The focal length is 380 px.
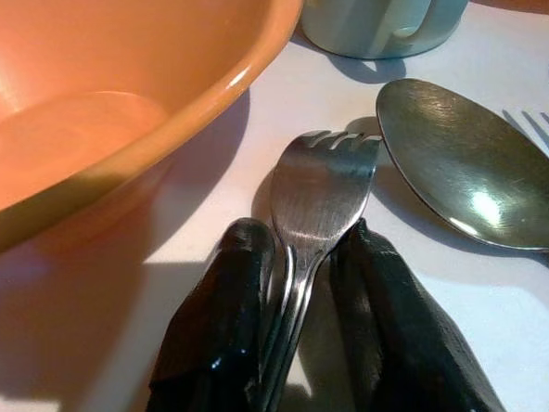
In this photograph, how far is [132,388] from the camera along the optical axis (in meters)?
0.091

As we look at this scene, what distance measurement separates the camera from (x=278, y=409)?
0.256 feet

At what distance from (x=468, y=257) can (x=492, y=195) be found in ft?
0.066

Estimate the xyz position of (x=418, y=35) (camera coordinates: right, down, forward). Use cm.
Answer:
(5.6, -6.6, 14.6)

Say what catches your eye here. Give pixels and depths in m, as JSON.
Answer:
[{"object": "fork", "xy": [317, 194], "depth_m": 0.104}]

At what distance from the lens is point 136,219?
122 millimetres

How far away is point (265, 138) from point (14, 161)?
9.4 cm

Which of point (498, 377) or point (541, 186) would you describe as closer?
point (498, 377)

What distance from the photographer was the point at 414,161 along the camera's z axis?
0.114 metres

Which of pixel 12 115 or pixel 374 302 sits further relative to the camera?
pixel 12 115

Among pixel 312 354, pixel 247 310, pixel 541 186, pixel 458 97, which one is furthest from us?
pixel 458 97

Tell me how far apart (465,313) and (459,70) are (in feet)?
0.360

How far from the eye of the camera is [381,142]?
0.130 metres

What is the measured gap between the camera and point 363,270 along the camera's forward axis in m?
0.079

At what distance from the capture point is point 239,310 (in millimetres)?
65

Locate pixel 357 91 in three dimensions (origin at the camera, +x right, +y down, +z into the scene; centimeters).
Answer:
(3.4, -4.7, 15.5)

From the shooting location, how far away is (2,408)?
9.0 cm
